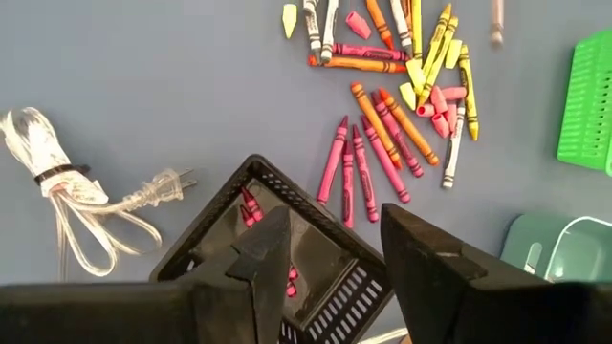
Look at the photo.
**How much lateral travel brings the tool tip in line with the green tray at (x=585, y=142) in centimeters?**
26.3 cm to the right.

**Side offset from my fingertips to the pink crayon at (x=370, y=133) in centimeters?**
4.9 cm to the right.

**Estimate the straight-line distance from the gripper tips to the black basket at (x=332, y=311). In centimeters, please.**
19.3 cm.

**Along the tool's pointing axis, how far past the tip is the pink crayon at (x=370, y=133) in centimeters?**
18.0 cm.

**Question for the scene: gripper goes 30 cm ahead in its facing direction — is the green tray at (x=585, y=142) still beyond it?**
No.

